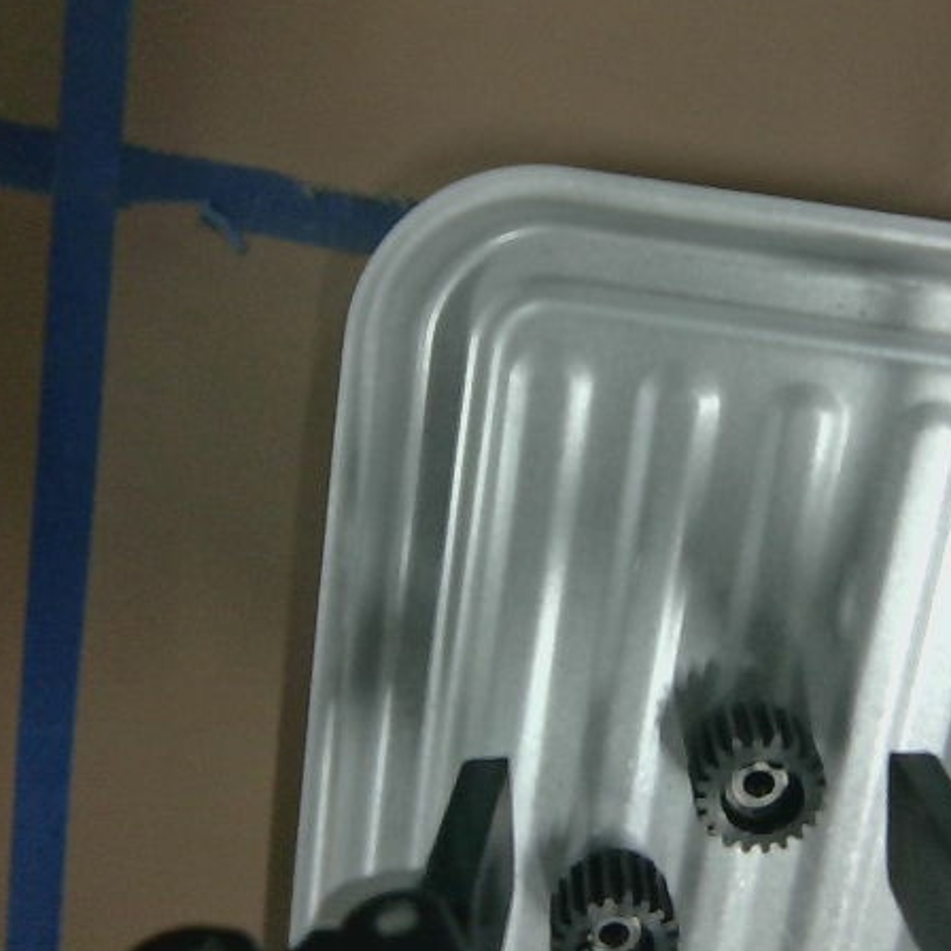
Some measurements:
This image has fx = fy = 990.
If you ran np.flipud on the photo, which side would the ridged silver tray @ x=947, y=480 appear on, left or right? right
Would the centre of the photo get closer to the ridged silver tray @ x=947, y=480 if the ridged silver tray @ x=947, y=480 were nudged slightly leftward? yes
